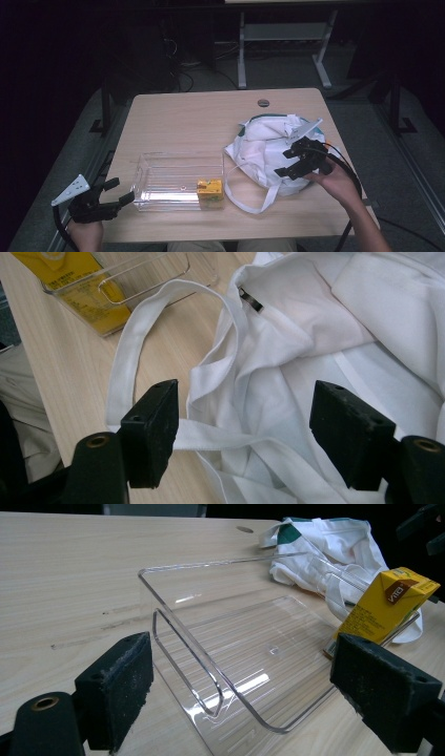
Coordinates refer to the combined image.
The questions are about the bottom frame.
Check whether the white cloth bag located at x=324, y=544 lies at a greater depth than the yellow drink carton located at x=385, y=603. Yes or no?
Yes
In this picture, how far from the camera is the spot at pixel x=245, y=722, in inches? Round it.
About 8 in.
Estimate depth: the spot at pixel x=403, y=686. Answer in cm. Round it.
It's roughly 6 cm from the lens.
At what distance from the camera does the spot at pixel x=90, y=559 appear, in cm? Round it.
Looks like 32 cm.
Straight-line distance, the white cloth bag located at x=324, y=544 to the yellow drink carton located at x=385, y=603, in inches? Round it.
About 11 in apart.
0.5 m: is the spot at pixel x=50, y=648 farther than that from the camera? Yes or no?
No
